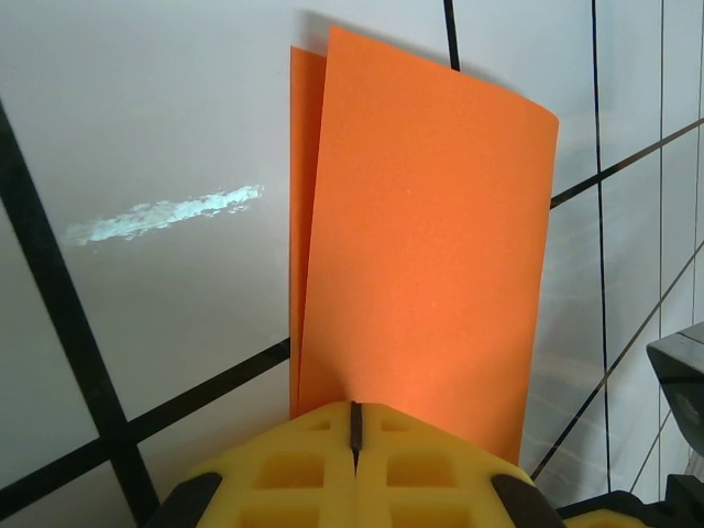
The spot at <675, 307> is at a depth of 0.31 m.
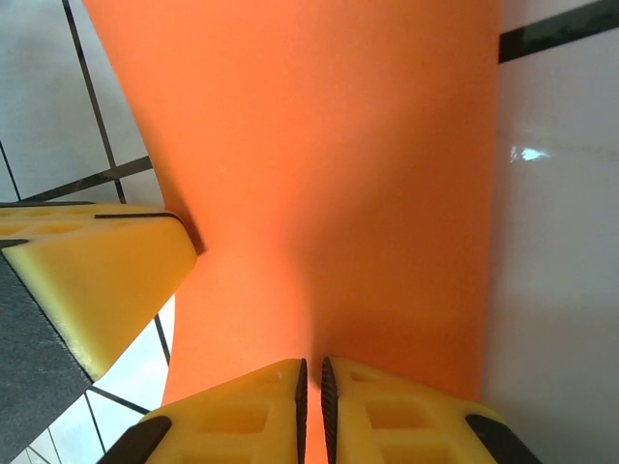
The spot at <93, 286> is at a depth of 0.08 m.
